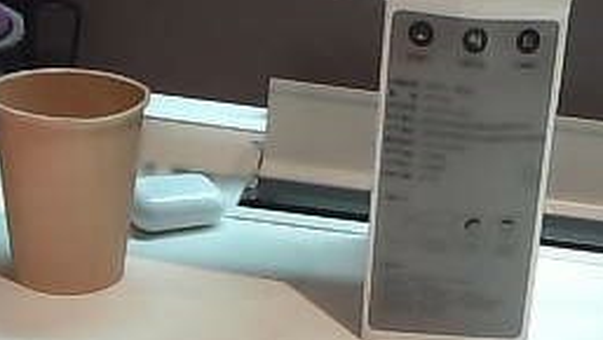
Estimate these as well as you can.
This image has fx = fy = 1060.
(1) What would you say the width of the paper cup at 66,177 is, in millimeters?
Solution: About 58mm across.
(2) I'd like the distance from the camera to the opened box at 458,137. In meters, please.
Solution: About 0.466m from the camera.
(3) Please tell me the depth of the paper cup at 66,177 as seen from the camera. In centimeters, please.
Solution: Maybe 48.6cm.
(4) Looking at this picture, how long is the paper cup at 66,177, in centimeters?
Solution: Approximately 11.1cm.
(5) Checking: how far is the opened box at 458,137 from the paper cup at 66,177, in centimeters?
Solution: Close to 18.0cm.
